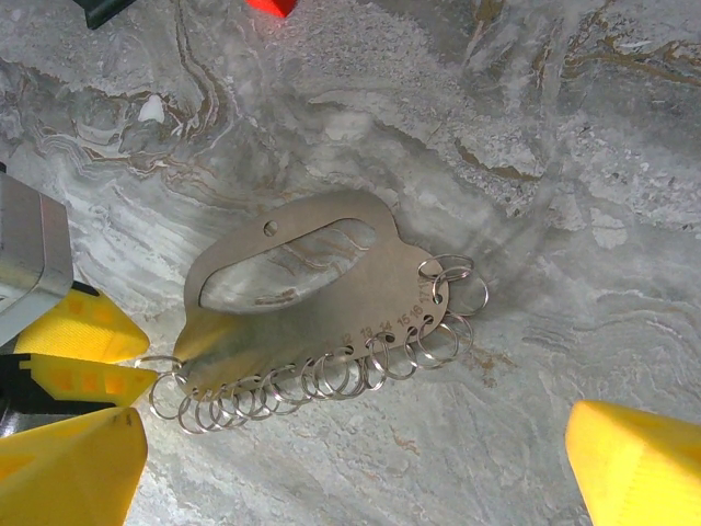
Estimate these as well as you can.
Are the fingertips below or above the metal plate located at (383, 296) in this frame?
below
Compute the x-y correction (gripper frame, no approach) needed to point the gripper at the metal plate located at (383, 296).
1.4 cm right / 2.4 cm down
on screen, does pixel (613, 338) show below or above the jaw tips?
above
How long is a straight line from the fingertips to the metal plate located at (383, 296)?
about 10.3 cm
